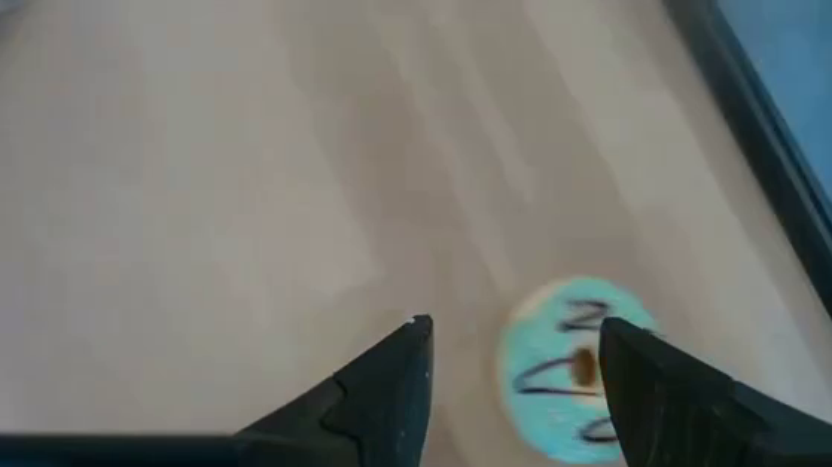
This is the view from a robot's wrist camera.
<question>side-to-side offset of the blue donut from fingertips
Answer in cm. A rough figure will do. Tell me briefly.</question>
<answer>Should be 2 centimetres right.</answer>
<question>How far forward must the end effector still travel before its fingertips draw even with the blue donut? Answer in cm. A rough figure will do. Tell me briefly.</question>
<answer>The blue donut is 8 centimetres ahead.</answer>
